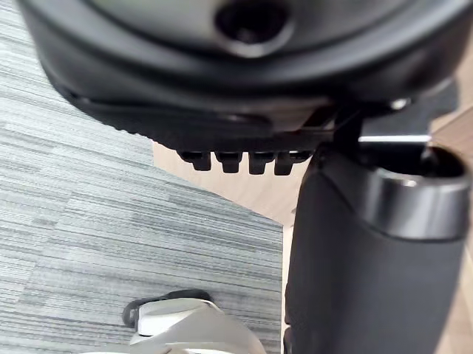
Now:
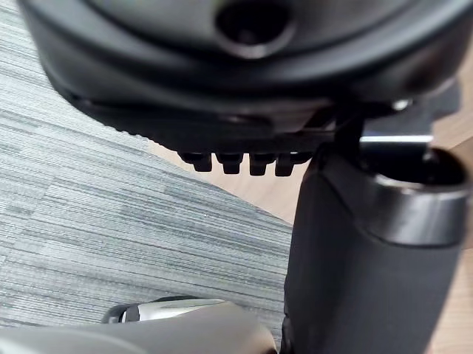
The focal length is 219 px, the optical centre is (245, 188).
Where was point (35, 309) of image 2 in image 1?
[64, 306]
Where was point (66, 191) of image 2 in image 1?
[84, 203]
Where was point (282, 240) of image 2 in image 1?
[274, 237]
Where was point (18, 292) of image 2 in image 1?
[49, 292]
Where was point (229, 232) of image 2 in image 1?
[227, 233]
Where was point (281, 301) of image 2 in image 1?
[276, 291]
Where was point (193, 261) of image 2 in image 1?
[197, 259]
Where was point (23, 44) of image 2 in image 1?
[33, 72]
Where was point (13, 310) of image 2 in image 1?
[45, 307]
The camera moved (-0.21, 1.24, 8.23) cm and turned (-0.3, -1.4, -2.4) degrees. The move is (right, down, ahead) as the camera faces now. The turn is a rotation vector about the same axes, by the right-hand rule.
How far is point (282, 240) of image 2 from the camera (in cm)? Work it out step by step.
Match in image 1: (274, 237)
Lens distortion: small
With the camera's turn undone = (274, 237) rotated by (0.3, 1.4, 2.4) degrees = (277, 237)
Disparity in x = 277 - 282 = -5 px, too small to triangulate
Depth by eye ≈ 59.5 cm
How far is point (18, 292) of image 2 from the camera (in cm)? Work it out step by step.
Match in image 1: (49, 292)
Lens distortion: too large to triangulate
Depth by eye ≈ 39.3 cm
